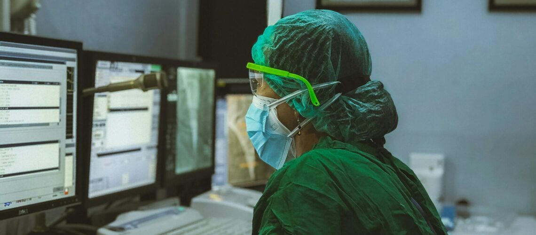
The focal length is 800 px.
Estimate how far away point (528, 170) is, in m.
2.14
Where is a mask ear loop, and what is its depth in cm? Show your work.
Pixel: (312, 118)
Edge pixels: (287, 137), (341, 93)
Span in the image = sqrt((341 - 287)**2 + (137 - 93)**2) = 70 px
Physical span ~ 11.4 cm
Distance = focal length * physical span / span in the image = 800 * 11.4 / 70 = 130.3 cm
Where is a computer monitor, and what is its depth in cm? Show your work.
Pixel: (122, 129)
Edge pixels: (120, 197), (124, 54)
Span in the image = sqrt((124 - 120)**2 + (197 - 54)**2) = 143 px
Physical span ~ 28.5 cm
Distance = focal length * physical span / span in the image = 800 * 28.5 / 143 = 159.4 cm
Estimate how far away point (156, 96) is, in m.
1.69
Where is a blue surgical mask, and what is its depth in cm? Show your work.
Pixel: (273, 129)
Edge pixels: (259, 156), (320, 84)
Span in the image = sqrt((320 - 259)**2 + (156 - 84)**2) = 94 px
Physical span ~ 15.9 cm
Distance = focal length * physical span / span in the image = 800 * 15.9 / 94 = 135.3 cm
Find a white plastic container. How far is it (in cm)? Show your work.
Pixel: (429, 173)
Edge pixels: (421, 152), (440, 208)
Span in the image = sqrt((440 - 421)**2 + (208 - 152)**2) = 59 px
Physical span ~ 15.8 cm
Distance = focal length * physical span / span in the image = 800 * 15.8 / 59 = 214.2 cm
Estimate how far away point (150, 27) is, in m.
2.16
